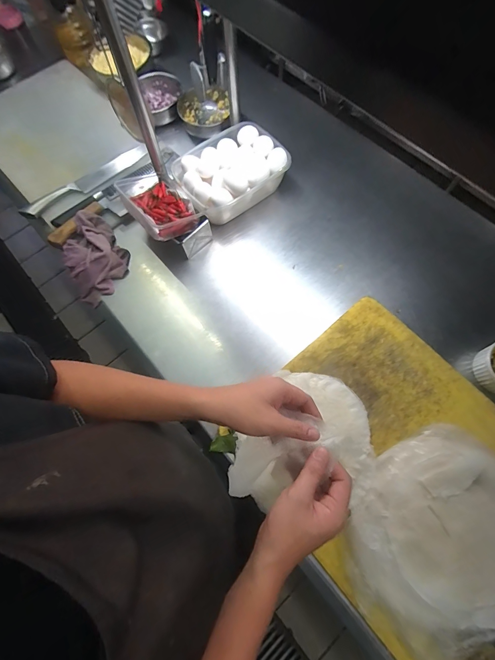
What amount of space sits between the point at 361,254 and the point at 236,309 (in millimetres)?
307

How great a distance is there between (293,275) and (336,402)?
28.0cm

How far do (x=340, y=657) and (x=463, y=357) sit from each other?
119.0cm

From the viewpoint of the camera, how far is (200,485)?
35.1 centimetres

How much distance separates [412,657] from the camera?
42.3cm

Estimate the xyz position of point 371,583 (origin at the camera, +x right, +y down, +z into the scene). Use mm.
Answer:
(172, 351, 430)

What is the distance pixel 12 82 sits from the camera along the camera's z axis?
0.933 m

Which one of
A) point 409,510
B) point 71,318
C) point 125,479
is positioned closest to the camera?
point 125,479

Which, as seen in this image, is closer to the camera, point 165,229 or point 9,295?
point 165,229

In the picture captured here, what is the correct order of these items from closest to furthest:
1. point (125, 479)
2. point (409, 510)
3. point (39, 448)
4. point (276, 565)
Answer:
point (39, 448), point (125, 479), point (276, 565), point (409, 510)

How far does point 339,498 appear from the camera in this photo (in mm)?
349

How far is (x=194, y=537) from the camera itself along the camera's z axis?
0.286 meters

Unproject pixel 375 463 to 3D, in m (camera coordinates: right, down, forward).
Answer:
(0.205, 0.214, 0.499)

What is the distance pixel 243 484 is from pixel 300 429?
154mm

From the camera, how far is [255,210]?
726mm

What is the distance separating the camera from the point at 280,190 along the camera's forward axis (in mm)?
744

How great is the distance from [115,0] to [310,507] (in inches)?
28.15

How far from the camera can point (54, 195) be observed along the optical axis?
73.3 centimetres

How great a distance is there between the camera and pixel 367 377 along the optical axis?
56.6cm

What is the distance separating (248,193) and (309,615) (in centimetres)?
143.8

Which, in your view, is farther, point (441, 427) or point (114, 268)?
point (114, 268)

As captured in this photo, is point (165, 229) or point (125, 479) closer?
point (125, 479)

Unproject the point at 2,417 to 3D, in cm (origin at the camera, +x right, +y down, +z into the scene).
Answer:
(-17.5, 6.3, 22.3)
